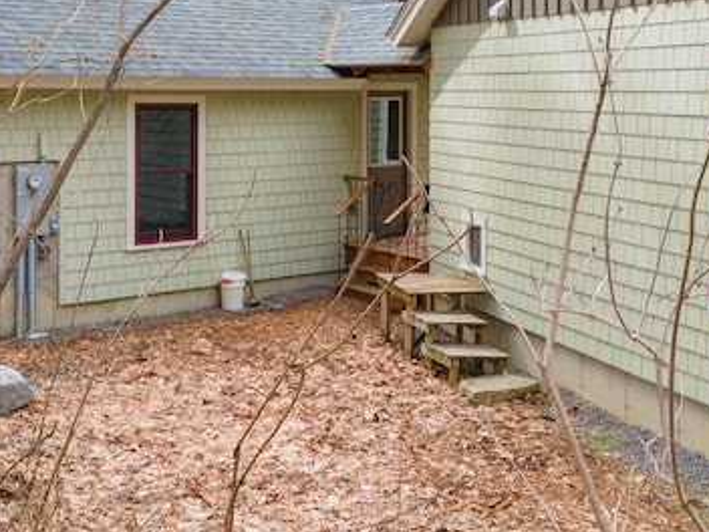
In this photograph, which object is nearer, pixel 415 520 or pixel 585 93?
pixel 415 520

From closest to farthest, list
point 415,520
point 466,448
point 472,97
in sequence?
point 415,520
point 466,448
point 472,97

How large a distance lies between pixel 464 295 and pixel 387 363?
1135mm

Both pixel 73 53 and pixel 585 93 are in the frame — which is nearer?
pixel 585 93

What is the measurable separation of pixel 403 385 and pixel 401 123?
5.93m

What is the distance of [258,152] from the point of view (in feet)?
44.2

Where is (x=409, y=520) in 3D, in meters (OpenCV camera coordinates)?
(0.36, 1.67, 6.71)

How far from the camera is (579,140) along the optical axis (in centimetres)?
916

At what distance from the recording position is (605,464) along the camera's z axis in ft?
26.1

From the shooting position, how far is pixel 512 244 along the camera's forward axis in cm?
1039

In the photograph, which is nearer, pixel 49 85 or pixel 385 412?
pixel 385 412

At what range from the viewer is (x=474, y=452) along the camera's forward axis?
322 inches

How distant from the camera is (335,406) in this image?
30.2ft

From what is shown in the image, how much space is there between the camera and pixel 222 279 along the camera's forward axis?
43.1 ft

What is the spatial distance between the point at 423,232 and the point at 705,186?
6.51m

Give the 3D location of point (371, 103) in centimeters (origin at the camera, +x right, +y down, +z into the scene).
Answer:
(24, -232, 1469)

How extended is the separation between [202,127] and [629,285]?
6372mm

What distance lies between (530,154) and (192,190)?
4744 mm

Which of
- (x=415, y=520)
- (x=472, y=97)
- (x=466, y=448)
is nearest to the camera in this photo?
(x=415, y=520)

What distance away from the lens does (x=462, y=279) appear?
11.0 m

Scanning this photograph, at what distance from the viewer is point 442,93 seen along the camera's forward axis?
11.6m

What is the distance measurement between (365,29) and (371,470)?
823 cm

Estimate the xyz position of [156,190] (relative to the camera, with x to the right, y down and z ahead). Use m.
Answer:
(-2.47, -0.94, 12.58)
